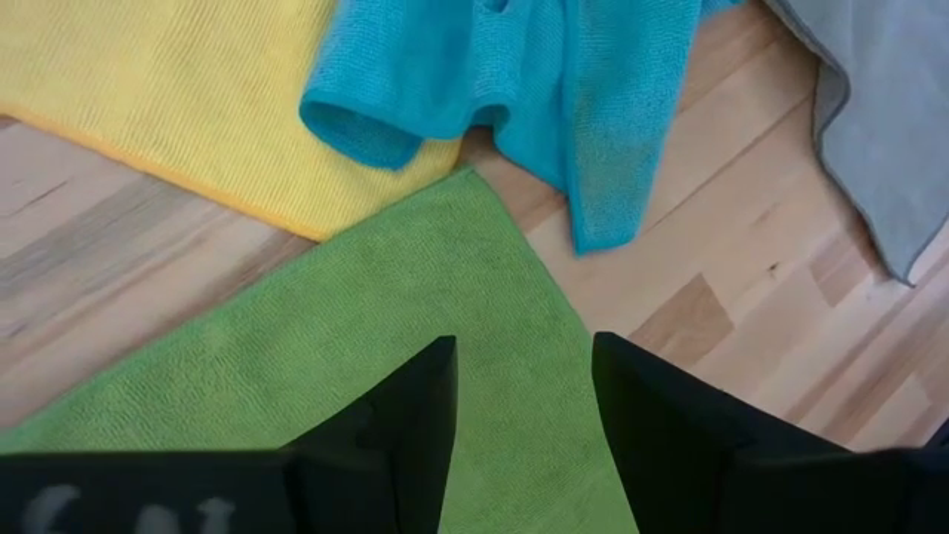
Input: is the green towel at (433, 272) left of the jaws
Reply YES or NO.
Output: YES
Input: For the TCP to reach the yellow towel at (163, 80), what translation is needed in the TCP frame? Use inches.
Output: left by 6.1 inches, up by 2.5 inches and forward by 5.4 inches
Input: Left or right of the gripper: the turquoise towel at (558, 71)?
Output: right
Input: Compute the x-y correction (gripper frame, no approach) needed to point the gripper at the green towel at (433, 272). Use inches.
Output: left by 1.3 inches and down by 1.2 inches
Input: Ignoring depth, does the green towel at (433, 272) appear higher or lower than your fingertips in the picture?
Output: higher
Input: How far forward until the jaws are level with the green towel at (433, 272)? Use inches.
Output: 5.5 inches
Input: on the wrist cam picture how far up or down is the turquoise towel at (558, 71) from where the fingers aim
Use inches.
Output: up by 2.7 inches
